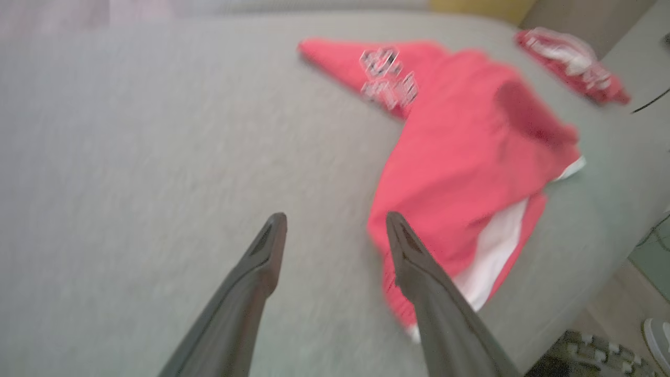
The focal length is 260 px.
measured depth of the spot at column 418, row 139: 175 millimetres
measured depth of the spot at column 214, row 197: 162 millimetres
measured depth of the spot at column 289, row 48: 259 millimetres
